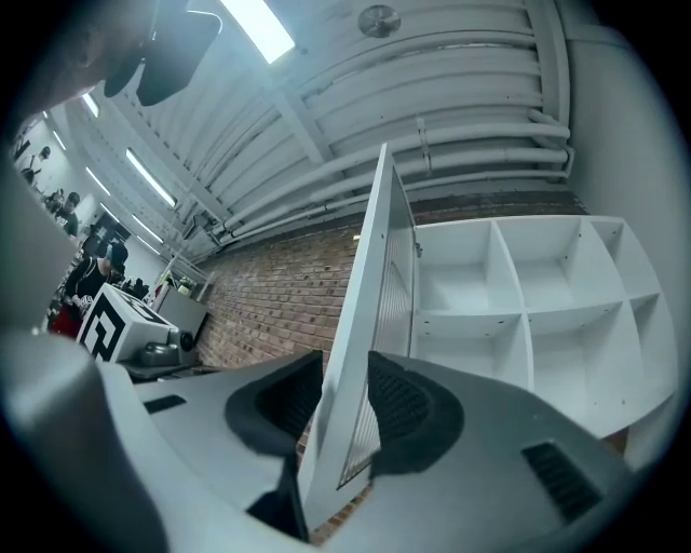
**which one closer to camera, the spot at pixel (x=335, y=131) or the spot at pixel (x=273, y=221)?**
The spot at pixel (x=335, y=131)

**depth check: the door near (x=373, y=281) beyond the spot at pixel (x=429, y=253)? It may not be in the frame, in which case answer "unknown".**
No

